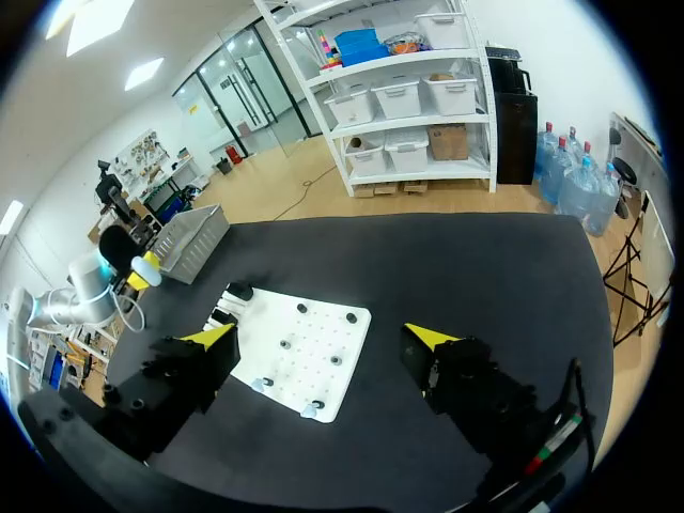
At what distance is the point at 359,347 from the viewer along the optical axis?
26.0 centimetres

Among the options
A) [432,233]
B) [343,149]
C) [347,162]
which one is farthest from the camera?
[347,162]

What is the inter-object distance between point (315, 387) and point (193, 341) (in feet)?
0.70

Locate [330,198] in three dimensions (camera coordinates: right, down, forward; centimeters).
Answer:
(1.8, -44.0, 191.1)

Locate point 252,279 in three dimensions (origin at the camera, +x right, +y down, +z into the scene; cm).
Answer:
(-15.0, 5.9, 42.8)

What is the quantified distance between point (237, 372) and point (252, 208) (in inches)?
88.22

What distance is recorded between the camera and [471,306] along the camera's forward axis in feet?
0.78

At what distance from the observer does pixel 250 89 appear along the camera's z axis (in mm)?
2342

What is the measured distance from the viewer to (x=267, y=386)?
25.9cm

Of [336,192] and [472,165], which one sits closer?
[472,165]

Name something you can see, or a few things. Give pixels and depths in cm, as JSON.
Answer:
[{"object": "grey box", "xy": [193, 241], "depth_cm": 50.7}]

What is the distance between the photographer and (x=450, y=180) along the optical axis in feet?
4.94

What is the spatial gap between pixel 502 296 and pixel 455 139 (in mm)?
1467

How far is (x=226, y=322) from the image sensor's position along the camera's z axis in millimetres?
339

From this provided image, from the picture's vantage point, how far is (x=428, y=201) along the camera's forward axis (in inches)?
57.20

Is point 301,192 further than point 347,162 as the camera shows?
Yes

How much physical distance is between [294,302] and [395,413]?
22.0 cm

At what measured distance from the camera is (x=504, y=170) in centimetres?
117.8
